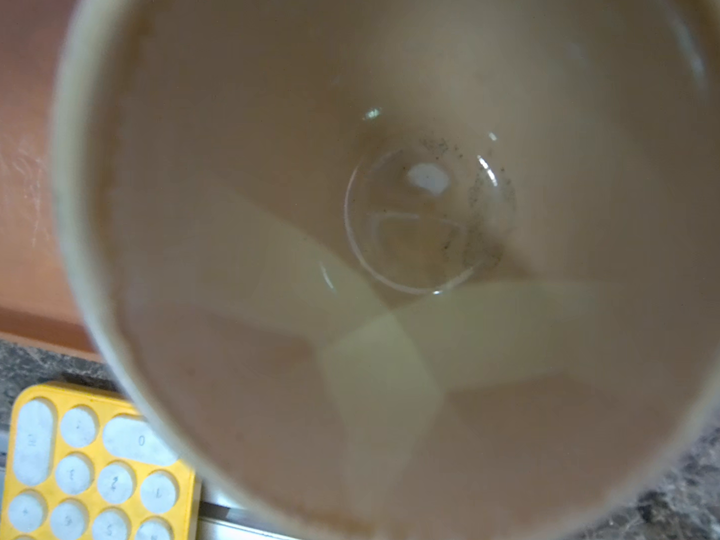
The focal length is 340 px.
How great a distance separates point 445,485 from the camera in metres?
0.060

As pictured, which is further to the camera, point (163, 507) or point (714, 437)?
point (163, 507)

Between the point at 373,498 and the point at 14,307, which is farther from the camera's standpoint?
the point at 14,307

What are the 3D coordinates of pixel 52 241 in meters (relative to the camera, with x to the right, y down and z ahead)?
(-0.127, -0.011, 0.157)

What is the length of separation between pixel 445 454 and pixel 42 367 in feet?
0.638

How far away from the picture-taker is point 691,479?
0.400ft

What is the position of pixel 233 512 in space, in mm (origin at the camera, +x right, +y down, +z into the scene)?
(-57, 105, 165)

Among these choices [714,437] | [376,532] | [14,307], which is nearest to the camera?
[376,532]

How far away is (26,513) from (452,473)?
0.203m

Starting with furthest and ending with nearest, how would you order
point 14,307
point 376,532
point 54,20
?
1. point 14,307
2. point 54,20
3. point 376,532

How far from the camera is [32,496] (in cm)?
16.7

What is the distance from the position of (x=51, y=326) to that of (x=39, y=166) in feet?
0.205

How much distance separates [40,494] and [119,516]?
0.123 feet

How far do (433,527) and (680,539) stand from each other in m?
0.157

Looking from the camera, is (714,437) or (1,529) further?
(1,529)

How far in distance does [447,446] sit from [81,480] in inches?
6.84

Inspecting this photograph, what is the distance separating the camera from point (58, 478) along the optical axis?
6.45 inches

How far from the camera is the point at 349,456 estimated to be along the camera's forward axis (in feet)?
0.206

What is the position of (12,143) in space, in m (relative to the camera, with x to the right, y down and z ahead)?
(-0.138, -0.048, 0.153)

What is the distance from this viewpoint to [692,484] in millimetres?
122

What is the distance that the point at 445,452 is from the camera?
6.5 centimetres

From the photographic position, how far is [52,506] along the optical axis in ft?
0.545

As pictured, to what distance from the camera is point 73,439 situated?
16.2 centimetres
